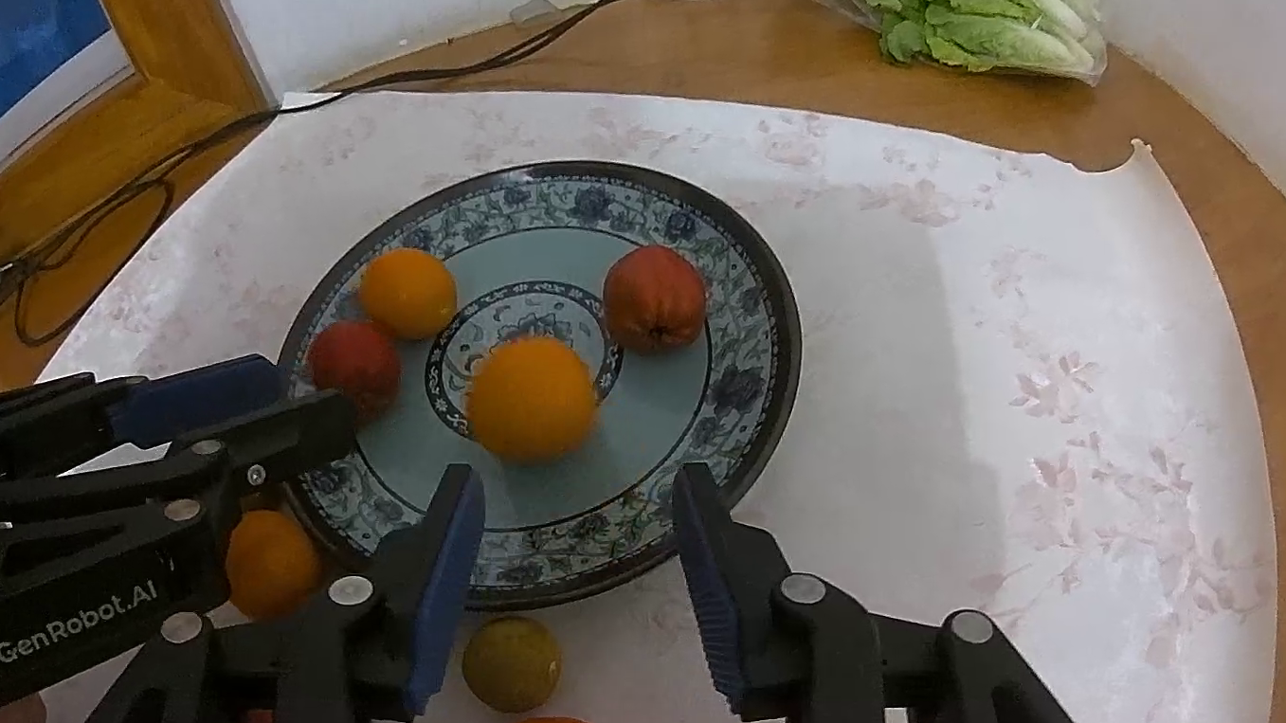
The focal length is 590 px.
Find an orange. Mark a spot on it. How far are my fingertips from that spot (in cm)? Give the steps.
Where the fingertips would meet: at (587, 490), depth: about 12.9 cm
Orange: at (531, 397), depth: about 14.7 cm
Ahead = object depth - fingertip depth = 14.7 - 12.9 = 1.8 cm
Right of the fingertips: about -1.4 cm
Down from the fingertips: about -1.9 cm
Straight-line distance = sqrt(ahead^2 + right^2 + down^2) = sqrt(1.8^2 + (-1.4)^2 + (-1.9)^2) = 3.0 cm
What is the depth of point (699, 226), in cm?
20.7
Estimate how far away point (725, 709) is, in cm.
11.8
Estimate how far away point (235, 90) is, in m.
0.398
